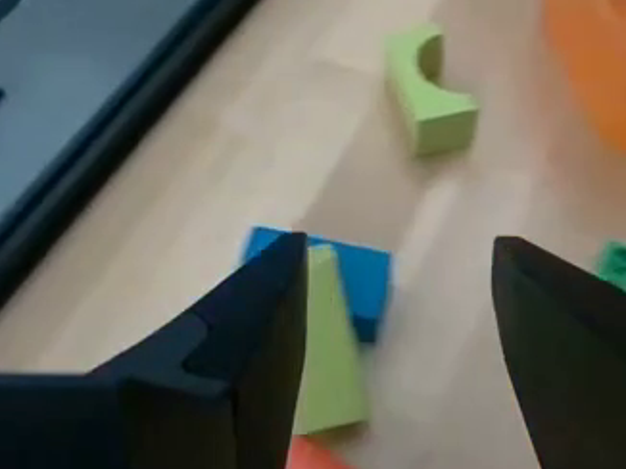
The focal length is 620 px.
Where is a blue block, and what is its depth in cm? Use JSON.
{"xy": [363, 262], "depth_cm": 24.9}
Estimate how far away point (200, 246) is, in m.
0.292
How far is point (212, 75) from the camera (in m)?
0.353
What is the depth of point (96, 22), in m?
1.643
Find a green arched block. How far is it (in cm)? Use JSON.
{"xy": [440, 110], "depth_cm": 28.9}
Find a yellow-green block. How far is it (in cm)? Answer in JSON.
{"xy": [333, 402], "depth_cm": 21.9}
